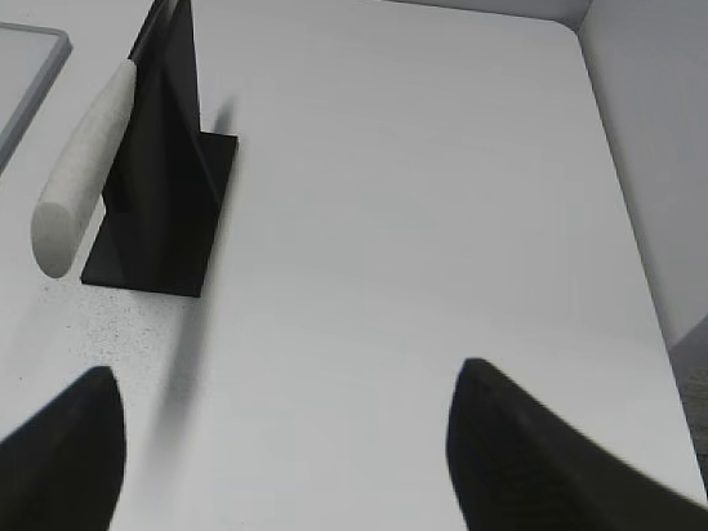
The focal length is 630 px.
The handle: how wide (cm)?
2.2 cm
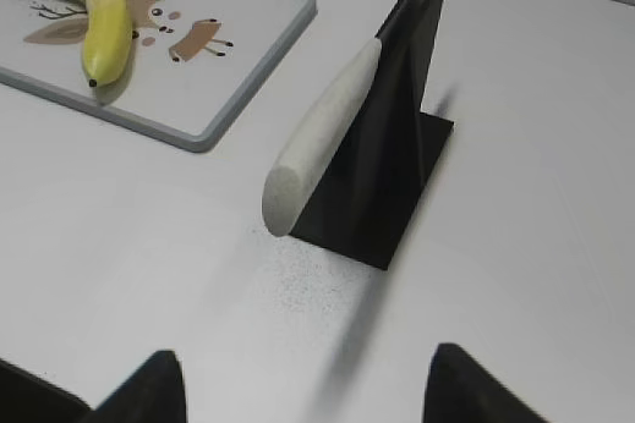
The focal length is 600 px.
The cream handle: how wide (cm)?
2.2 cm
